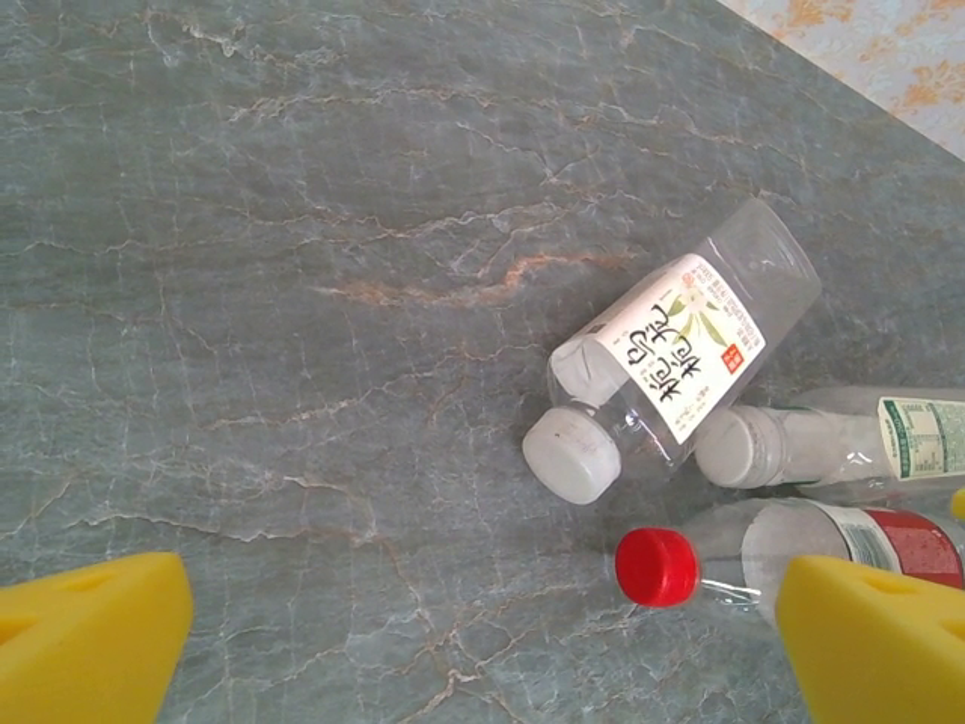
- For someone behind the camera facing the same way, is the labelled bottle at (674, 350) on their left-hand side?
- no
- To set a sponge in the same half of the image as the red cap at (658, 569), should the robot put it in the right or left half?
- right
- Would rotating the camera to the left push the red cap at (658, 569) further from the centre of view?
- yes
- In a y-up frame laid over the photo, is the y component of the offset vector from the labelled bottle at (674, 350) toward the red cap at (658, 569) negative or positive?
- negative
